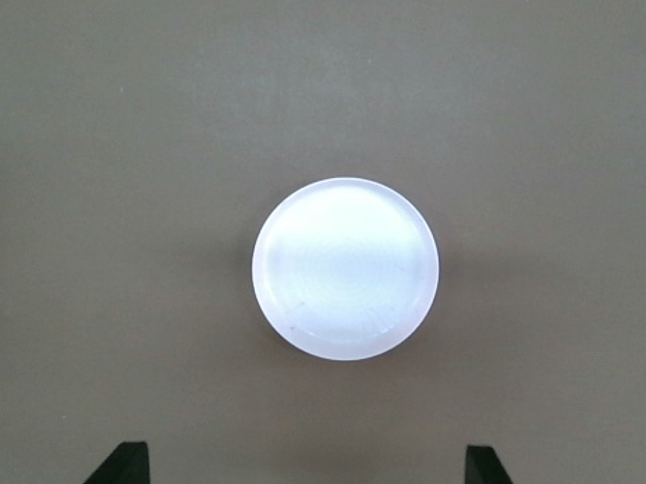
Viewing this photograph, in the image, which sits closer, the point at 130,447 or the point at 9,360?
the point at 130,447

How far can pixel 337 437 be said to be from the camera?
0.576 meters

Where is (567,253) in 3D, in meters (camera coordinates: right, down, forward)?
(0.251, 0.012, 0.540)

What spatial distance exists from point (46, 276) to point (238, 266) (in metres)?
0.199

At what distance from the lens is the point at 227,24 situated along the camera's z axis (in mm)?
523

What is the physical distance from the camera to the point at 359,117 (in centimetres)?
53.0

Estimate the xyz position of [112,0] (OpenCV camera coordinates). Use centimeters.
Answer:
(-19.9, -22.8, 52.4)

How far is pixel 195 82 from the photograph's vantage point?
532 mm

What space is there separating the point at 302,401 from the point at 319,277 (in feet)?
0.455

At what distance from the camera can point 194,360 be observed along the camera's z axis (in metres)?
0.570

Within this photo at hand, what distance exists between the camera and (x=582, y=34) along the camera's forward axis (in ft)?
1.678

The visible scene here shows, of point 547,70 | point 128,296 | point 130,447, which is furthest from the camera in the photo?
point 128,296

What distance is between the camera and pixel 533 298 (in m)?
0.548

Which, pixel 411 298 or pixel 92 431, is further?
pixel 92 431

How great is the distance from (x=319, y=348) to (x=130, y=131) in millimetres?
286

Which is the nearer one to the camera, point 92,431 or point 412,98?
point 412,98

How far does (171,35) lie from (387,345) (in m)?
0.369

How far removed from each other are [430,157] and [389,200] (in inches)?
2.38

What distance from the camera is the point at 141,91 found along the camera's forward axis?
1.754ft

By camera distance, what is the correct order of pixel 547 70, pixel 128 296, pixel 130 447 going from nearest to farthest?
pixel 130 447 < pixel 547 70 < pixel 128 296

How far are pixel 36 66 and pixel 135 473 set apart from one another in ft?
1.668

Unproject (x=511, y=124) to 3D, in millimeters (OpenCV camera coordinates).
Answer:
(186, -116, 525)

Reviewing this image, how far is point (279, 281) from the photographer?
21.43 inches
